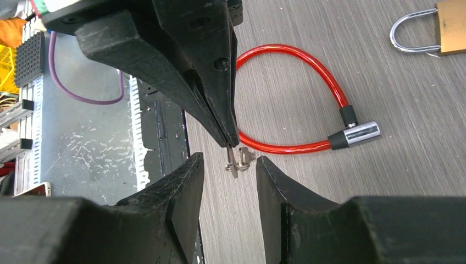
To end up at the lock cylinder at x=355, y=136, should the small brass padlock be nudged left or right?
left
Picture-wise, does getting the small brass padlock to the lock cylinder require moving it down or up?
down
